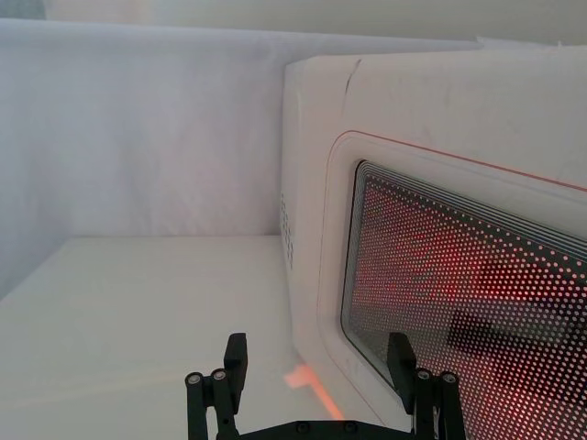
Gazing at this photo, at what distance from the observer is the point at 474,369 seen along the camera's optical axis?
6.34 inches

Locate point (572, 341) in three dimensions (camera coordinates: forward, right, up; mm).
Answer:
(122, 94, -41)

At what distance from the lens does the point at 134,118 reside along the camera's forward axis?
19.51 inches

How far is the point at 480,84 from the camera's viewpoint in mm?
126

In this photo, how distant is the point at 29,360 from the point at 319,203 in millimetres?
295

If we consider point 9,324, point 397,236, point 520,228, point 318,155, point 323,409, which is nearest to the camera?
point 520,228

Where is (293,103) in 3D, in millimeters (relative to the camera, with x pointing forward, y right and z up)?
(369, -3, 119)

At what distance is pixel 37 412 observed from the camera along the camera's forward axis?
27.3 centimetres

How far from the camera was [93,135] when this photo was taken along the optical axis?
19.63 inches

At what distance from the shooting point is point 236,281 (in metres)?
0.453

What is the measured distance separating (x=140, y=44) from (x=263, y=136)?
7.65 inches

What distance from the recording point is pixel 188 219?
0.560m

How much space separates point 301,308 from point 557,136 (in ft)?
0.755

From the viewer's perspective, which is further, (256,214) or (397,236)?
(256,214)

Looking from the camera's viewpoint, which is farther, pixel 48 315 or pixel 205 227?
pixel 205 227

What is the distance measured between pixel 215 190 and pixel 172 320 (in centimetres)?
22.4

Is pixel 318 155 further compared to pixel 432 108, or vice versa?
pixel 318 155

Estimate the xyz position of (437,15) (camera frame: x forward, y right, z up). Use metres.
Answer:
(0.603, 0.236, 0.343)

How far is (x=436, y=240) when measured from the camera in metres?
0.171

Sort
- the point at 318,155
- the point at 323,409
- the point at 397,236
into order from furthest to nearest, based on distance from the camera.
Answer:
the point at 323,409 → the point at 318,155 → the point at 397,236

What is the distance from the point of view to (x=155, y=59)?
47.0 centimetres

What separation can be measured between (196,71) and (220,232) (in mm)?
235
